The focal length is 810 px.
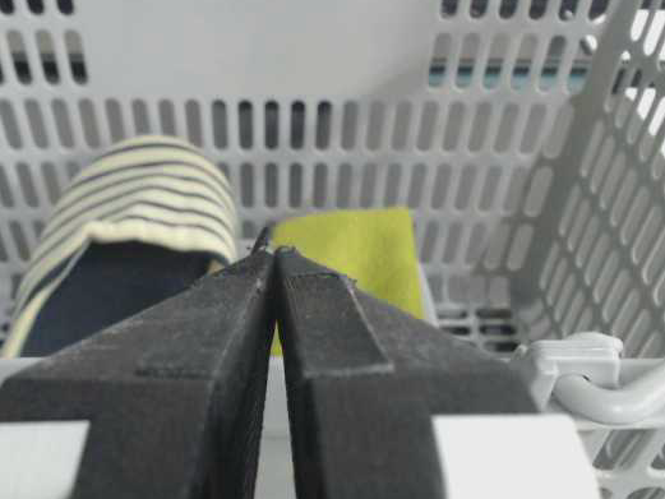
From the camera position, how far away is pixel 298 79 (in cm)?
46.6

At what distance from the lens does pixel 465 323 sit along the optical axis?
0.548 metres

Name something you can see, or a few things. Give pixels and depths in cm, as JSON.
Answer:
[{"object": "cloth", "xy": [364, 258], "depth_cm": 42.7}]

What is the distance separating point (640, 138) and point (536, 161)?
85 mm

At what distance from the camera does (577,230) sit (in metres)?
0.507

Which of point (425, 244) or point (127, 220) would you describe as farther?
point (425, 244)

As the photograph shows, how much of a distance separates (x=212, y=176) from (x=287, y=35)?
0.298 feet

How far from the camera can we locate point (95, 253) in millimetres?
389

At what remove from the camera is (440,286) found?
0.567 m

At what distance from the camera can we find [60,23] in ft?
1.402

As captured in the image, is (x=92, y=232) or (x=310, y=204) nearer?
(x=92, y=232)

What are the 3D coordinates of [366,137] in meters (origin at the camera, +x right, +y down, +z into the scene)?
(0.022, -0.071, 0.517)

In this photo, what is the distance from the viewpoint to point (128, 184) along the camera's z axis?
42.9 cm

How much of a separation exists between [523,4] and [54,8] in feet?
0.827

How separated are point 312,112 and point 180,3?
0.100 meters

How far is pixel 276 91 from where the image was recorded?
1.543ft

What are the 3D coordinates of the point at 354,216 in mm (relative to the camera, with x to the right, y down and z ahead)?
(12, -18, 445)
